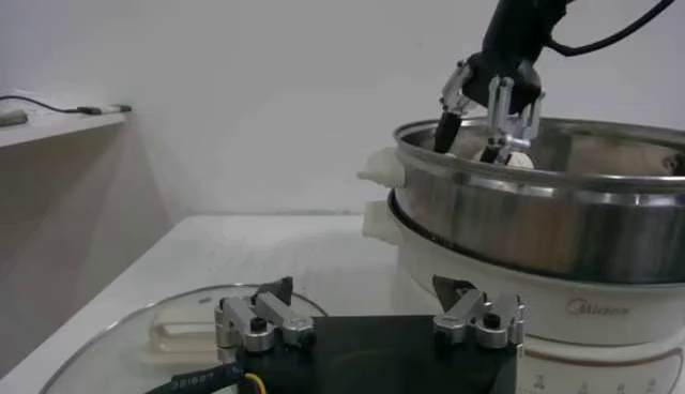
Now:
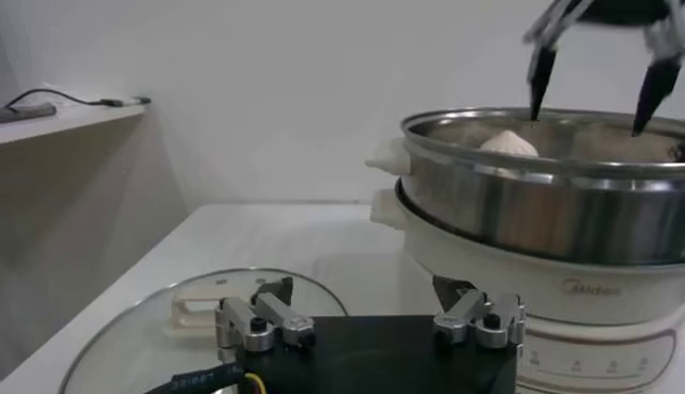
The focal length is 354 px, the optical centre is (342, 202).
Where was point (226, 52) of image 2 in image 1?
[211, 60]
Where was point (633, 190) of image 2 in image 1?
[637, 204]
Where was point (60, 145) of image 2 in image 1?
[34, 154]
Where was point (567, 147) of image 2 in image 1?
[565, 158]
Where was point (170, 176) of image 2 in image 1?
[152, 186]
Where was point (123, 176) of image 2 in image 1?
[102, 187]
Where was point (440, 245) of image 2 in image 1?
[437, 262]
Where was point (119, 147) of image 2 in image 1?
[98, 157]
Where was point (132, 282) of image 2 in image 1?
[108, 301]
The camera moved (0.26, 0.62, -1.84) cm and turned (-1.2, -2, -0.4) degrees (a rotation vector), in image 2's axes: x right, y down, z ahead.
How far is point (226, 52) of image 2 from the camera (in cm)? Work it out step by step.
Match in image 1: (211, 60)
Lens distortion: small
Without the rotation = (211, 60) rotated by (1.2, 2, 0.4) degrees = (225, 52)
Shift in x = 225 − 226 = -1 px, too small to triangulate
Depth ≈ 67.8 cm
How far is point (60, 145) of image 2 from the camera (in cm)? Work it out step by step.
Match in image 1: (34, 154)
Lens distortion: small
Without the rotation = (34, 154) rotated by (1.2, 2, 0.4) degrees = (55, 146)
Shift in x = 55 − 60 = -5 px, too small to triangulate
Depth ≈ 76.6 cm
